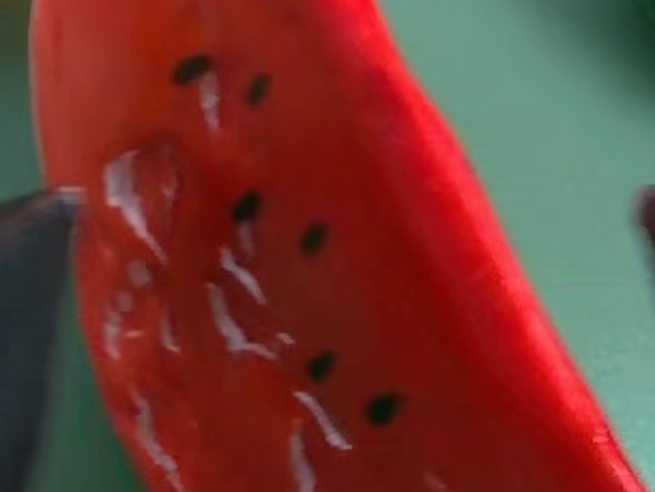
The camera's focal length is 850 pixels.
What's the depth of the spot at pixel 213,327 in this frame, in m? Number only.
0.101
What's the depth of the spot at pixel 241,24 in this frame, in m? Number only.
0.083
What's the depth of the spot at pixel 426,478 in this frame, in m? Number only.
0.082
